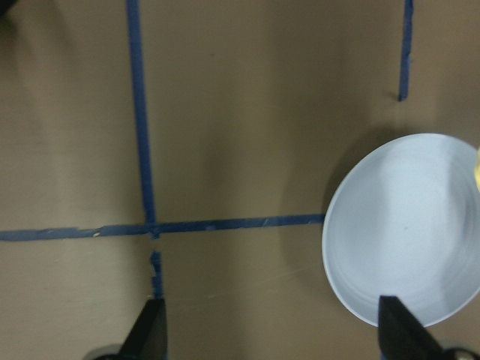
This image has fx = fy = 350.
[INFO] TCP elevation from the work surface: 7 in
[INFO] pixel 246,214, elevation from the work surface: 0 in
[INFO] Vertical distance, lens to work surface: 12 in
